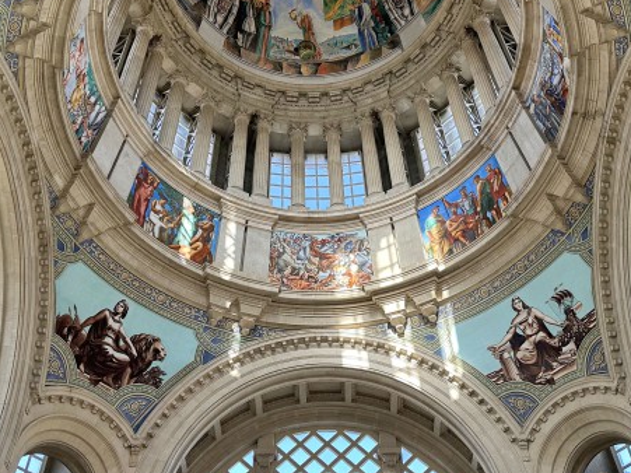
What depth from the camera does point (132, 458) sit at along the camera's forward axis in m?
17.1

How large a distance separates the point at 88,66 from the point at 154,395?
681 centimetres

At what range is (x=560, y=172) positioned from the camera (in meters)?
17.4

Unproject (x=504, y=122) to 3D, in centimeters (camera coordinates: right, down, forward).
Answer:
(415, -251, 1966)

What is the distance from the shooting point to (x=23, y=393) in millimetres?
15670

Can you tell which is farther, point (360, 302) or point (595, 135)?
point (360, 302)

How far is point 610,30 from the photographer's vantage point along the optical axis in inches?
605

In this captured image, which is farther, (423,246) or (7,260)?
(423,246)

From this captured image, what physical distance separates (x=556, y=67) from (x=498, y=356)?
19.3 ft

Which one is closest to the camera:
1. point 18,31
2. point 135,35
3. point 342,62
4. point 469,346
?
point 18,31

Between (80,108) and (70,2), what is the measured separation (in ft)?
8.19

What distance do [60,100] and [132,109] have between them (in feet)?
11.2

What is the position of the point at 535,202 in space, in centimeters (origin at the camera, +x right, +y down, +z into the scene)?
(441, -70, 1806)

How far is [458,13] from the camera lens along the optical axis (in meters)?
23.3

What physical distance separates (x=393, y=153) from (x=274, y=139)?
3535 millimetres

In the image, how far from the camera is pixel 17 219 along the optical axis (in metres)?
16.2

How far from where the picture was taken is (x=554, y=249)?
1779 cm

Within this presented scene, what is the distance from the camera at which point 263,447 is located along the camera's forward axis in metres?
19.5

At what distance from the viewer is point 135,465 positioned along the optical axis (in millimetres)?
17052

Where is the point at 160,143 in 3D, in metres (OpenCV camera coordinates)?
(-3.71, -2.23, 21.33)

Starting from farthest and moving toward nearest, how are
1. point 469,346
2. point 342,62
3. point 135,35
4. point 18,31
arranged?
point 342,62 > point 135,35 > point 469,346 > point 18,31

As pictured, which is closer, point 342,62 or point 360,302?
point 360,302

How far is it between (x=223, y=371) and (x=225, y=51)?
33.7 ft
